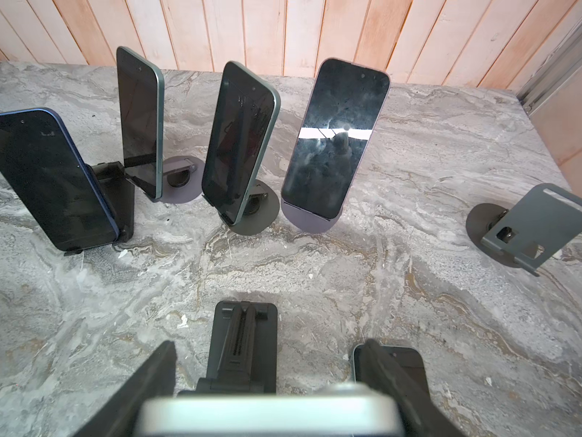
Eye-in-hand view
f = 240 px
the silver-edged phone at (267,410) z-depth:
6.0 cm
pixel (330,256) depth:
31.6 cm
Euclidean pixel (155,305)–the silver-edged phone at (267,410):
26.4 cm
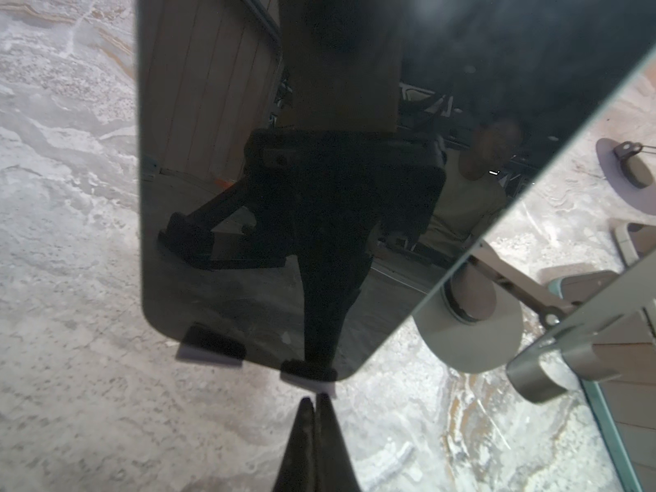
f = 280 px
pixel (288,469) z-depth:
6.2 cm
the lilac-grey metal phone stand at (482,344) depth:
16.3 cm
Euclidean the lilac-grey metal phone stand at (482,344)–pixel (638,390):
11.0 cm
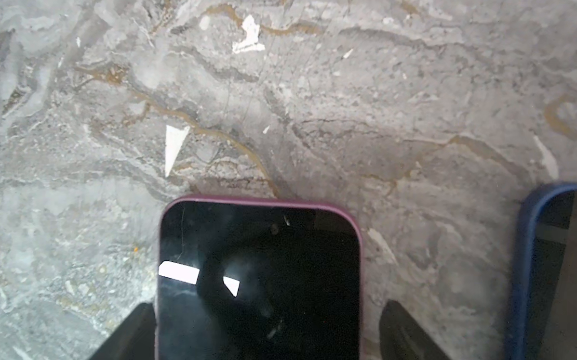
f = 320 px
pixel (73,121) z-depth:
13.0 cm
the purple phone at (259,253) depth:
11.1 cm
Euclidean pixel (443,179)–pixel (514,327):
4.2 cm
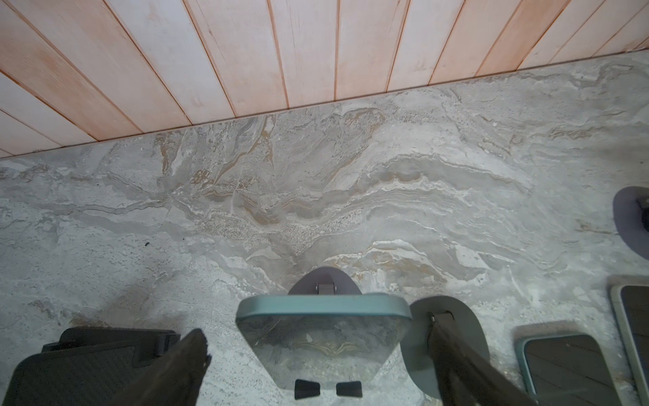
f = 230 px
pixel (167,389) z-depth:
6.9 cm
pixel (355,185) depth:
27.4 cm
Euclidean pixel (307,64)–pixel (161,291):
29.7 cm
